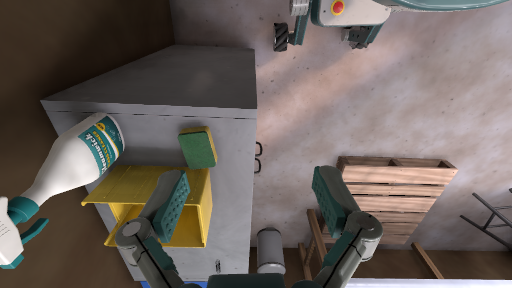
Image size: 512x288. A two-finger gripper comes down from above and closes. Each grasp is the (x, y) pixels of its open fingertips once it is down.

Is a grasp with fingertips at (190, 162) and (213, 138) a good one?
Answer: No

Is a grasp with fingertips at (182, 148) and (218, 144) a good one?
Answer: Yes

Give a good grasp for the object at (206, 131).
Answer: [[177, 130], [215, 133]]

